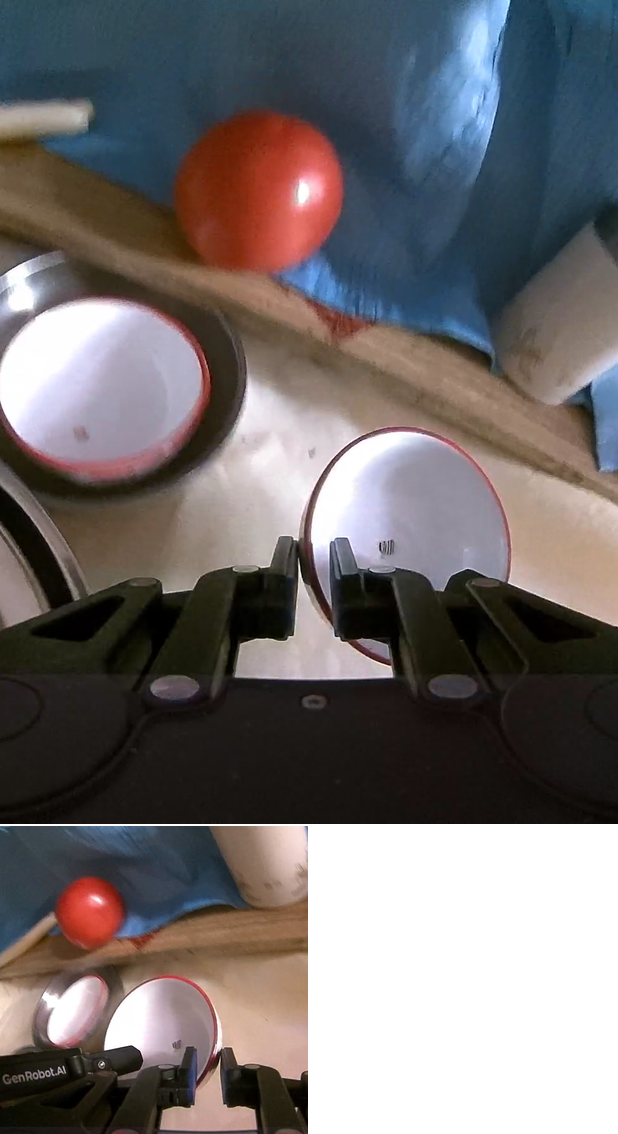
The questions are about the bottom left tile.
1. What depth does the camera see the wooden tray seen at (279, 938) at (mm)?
158 mm
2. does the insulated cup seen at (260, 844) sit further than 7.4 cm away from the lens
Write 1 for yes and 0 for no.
1
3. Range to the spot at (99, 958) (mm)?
265 mm
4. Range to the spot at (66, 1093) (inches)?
3.1 in
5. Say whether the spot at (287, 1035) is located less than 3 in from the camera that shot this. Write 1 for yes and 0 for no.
0
